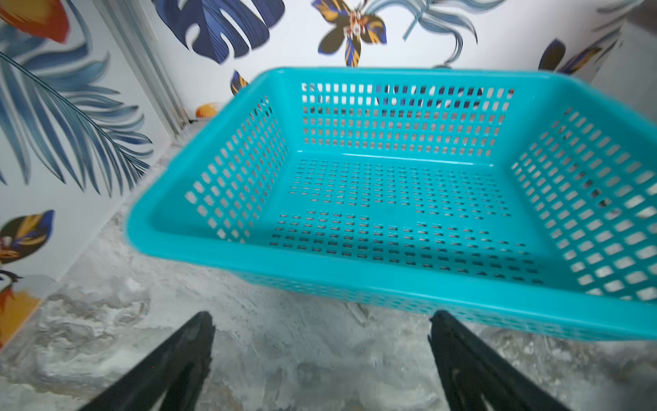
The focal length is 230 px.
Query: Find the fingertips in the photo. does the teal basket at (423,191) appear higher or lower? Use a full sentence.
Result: In the photo, the teal basket at (423,191) appears higher than the fingertips.
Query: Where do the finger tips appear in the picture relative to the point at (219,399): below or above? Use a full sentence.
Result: In the picture, the finger tips are above the point at (219,399).
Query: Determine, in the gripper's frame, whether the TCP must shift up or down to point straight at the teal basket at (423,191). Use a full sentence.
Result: In the gripper frame, pointing straight at the teal basket at (423,191) requires the gripper to move down.
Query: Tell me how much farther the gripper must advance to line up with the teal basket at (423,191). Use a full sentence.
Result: To be level with the teal basket at (423,191), the gripper must still advance 18 centimetres.
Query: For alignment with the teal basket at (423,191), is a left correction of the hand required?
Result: nope
